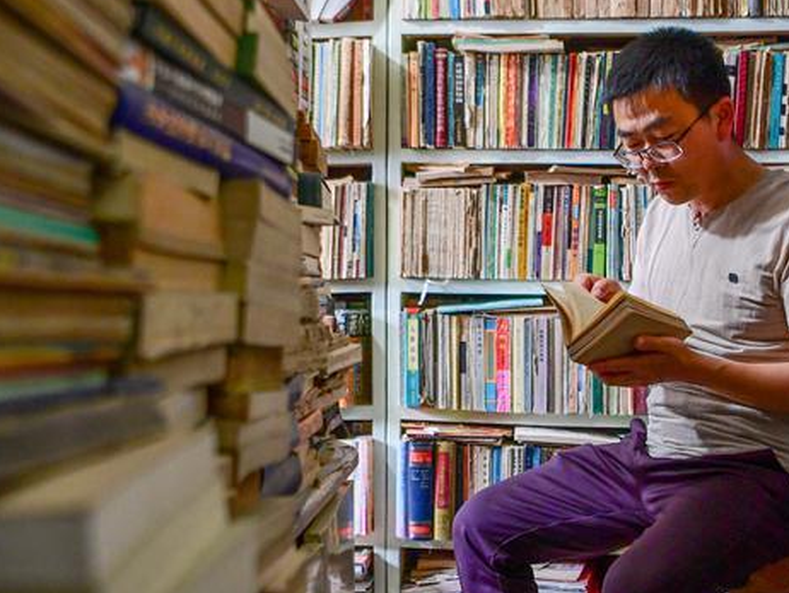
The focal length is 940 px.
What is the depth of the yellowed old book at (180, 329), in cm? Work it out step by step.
Endpoints: (136, 325), (238, 325)
Physical size: about 7.1 cm
Size in pixels = 238 - 136 = 102 px
Distance = focal length * physical size / size in pixels = 940 * 7.1 / 102 = 65.4 cm
